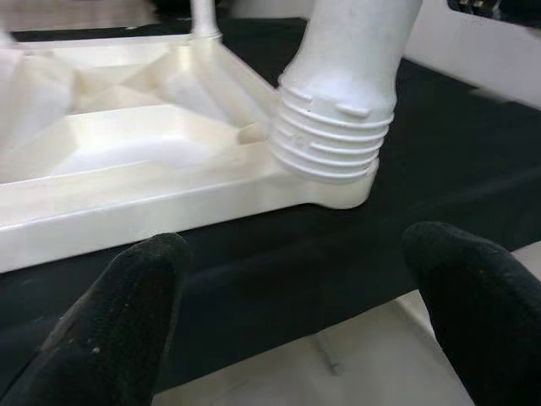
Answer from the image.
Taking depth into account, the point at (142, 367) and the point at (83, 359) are 0.015 meters apart.
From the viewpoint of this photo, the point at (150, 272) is 0.074 meters away.
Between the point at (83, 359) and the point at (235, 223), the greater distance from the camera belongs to the point at (235, 223).
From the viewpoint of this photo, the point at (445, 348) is 0.079 meters away.
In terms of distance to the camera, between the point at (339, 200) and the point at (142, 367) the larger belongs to the point at (339, 200).
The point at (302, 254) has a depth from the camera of 0.238 meters.
